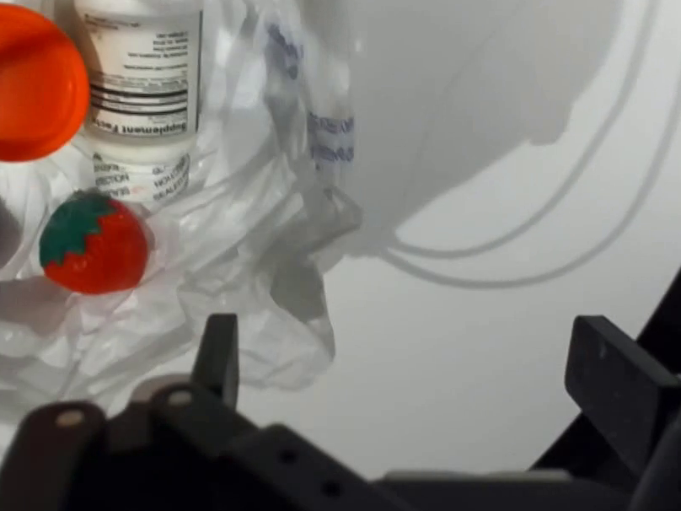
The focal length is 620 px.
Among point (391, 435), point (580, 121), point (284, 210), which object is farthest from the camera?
point (391, 435)

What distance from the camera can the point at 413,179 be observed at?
36.3 centimetres

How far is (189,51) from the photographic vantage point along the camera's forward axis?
0.23 meters

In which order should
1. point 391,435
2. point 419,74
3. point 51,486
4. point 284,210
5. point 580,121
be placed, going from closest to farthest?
point 51,486 → point 284,210 → point 419,74 → point 580,121 → point 391,435

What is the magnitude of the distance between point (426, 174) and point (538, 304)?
16.9 cm

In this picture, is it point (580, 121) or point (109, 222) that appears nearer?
point (109, 222)

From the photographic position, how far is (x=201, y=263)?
293 mm

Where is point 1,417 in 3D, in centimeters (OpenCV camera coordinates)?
(-14.3, 6.9, 25.1)

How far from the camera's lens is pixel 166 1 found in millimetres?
220

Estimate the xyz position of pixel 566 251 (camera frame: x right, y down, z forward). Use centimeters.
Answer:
(15.8, -0.3, 45.0)

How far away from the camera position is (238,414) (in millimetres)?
109

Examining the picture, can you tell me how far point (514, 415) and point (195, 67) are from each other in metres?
0.43

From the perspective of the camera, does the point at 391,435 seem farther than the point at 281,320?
Yes

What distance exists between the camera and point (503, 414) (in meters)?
0.54

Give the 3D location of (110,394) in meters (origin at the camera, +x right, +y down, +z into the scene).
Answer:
(-0.115, 0.069, 0.300)

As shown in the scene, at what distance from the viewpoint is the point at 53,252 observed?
0.27 m

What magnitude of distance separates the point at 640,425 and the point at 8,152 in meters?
0.21

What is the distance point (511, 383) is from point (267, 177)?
1.055ft

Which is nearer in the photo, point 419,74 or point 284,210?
point 284,210

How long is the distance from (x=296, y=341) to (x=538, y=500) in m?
0.19

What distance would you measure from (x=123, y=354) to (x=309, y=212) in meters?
0.12

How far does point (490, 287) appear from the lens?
0.44 m

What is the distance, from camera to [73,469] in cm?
9.1
